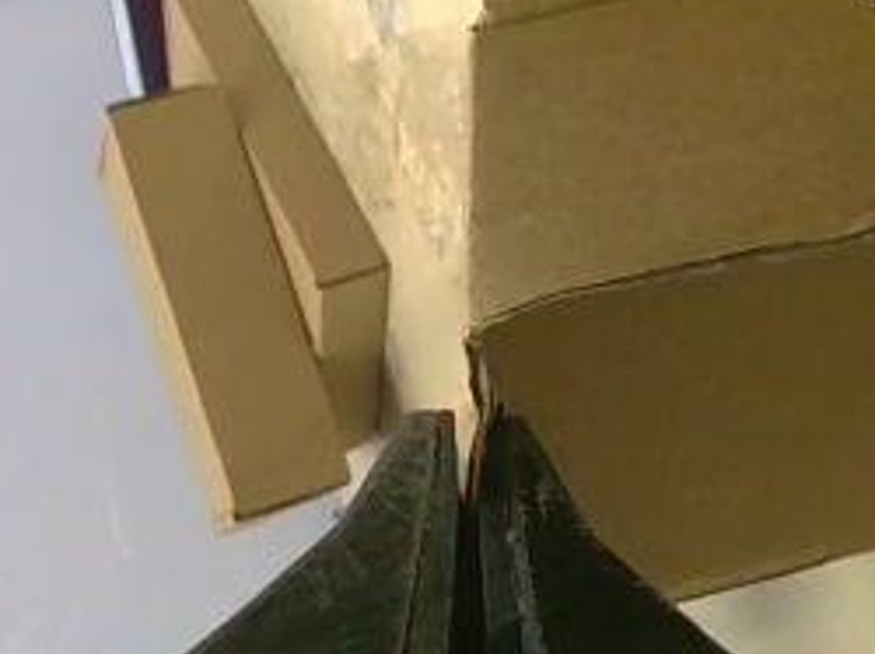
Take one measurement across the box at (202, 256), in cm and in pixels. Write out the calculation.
Physical size ≈ 17.7 cm
Edges: (150, 99), (284, 500)
Size in the image = √((284 − 150)² + (500 − 99)²) = 423 px
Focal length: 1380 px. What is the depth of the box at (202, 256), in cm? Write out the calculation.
Distance = focal length × physical size ÷ size in the image = 1380 × 17.7 ÷ 423 = 57.7 cm
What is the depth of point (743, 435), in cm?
19.9
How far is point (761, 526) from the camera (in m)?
0.216
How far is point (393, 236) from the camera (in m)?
0.538
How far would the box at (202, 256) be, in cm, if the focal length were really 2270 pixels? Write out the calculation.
Distance = focal length × physical size ÷ size in the image = 2270 × 17.7 ÷ 423 = 95.0 cm
